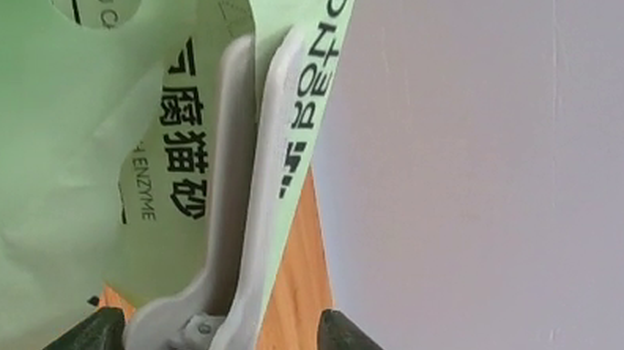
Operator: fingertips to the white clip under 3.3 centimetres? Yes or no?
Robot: Yes
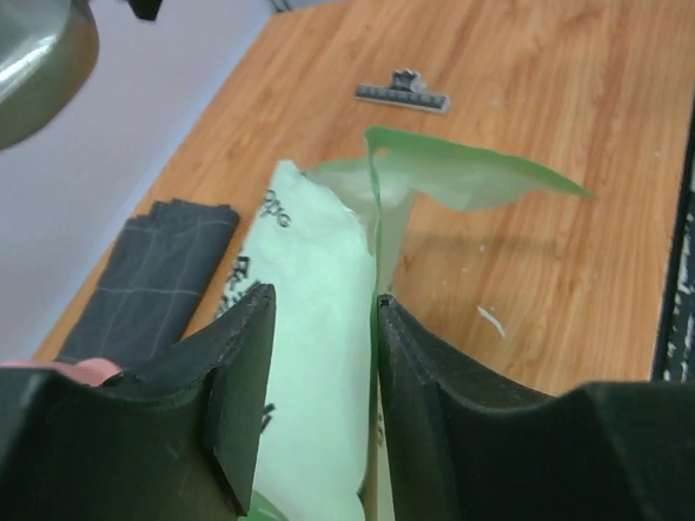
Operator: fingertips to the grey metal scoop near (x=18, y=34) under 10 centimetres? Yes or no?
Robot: No
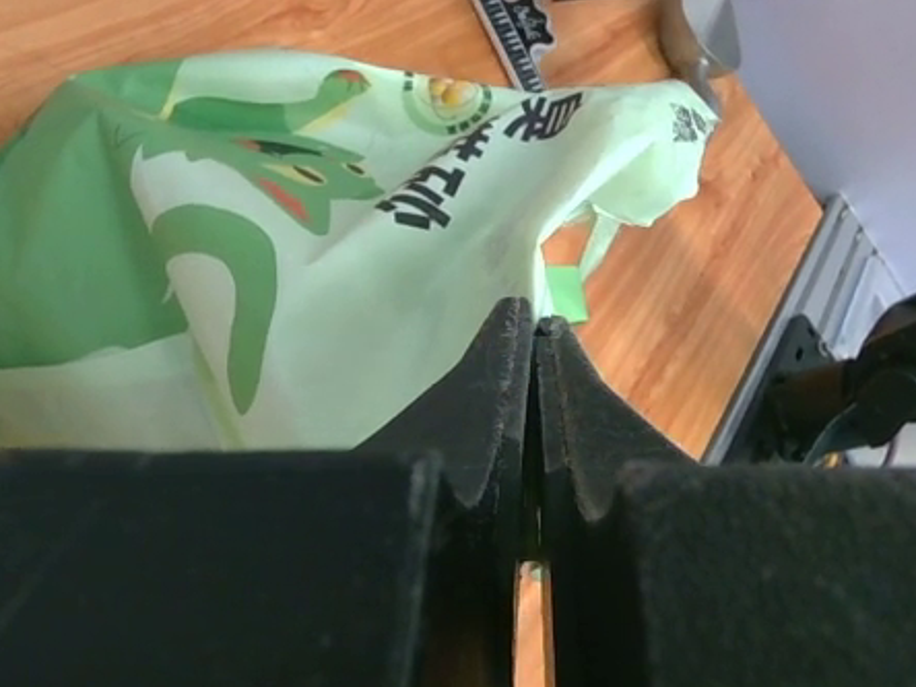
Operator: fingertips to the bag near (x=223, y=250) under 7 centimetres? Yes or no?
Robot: No
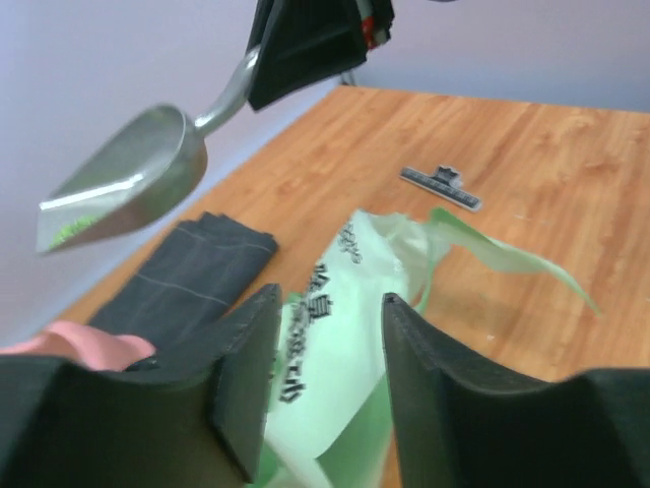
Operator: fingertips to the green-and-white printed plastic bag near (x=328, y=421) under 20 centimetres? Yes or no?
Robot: Yes
